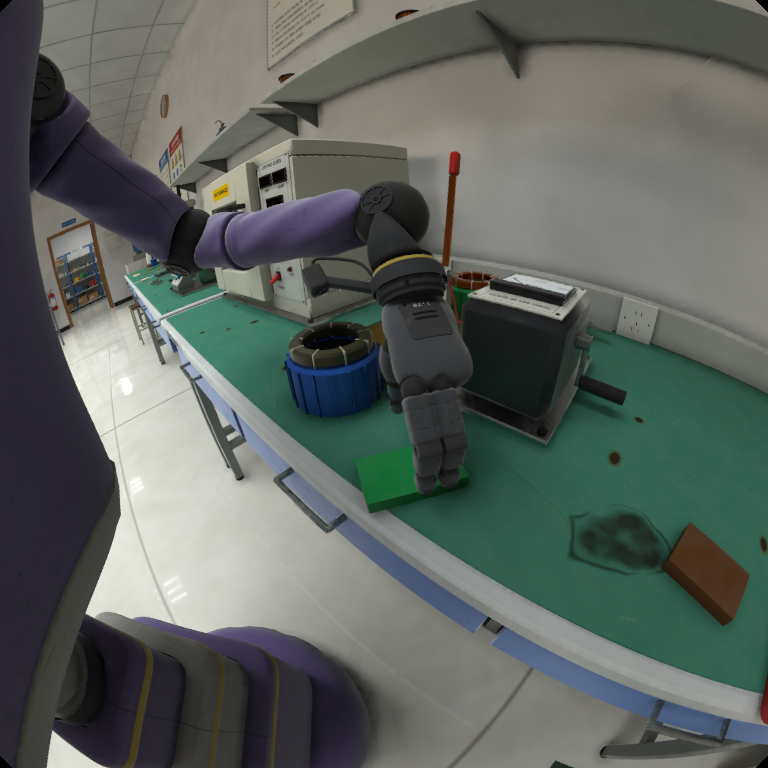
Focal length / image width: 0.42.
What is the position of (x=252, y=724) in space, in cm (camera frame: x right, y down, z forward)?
(-19.8, 51.2, 25.7)

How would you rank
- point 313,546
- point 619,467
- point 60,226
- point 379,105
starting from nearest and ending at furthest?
1. point 619,467
2. point 379,105
3. point 313,546
4. point 60,226

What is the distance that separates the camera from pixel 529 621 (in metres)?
0.179

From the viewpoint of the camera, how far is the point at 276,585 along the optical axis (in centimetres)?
89.9

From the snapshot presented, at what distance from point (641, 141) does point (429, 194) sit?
61.9 centimetres

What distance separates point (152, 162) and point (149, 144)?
0.379m

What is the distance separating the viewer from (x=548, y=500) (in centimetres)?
27.2

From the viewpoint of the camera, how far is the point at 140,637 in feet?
0.881

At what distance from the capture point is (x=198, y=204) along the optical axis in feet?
7.054

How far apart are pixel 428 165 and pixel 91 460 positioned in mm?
1005

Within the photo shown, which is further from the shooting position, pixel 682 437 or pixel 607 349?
pixel 607 349

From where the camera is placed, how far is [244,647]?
376 mm

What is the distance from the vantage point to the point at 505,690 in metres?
0.556

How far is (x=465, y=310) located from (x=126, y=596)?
57.44 inches

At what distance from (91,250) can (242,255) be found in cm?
1111.9

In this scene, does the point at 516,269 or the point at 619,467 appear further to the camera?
the point at 516,269

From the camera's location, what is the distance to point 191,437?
1580 mm

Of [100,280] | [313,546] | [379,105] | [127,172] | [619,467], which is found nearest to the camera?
[127,172]

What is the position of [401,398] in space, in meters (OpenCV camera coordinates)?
(0.016, 0.014, 0.301)

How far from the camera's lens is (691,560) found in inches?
6.35

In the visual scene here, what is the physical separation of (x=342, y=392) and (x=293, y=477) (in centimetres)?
18.4

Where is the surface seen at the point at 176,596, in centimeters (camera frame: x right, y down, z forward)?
(-74.5, 76.3, 80.9)
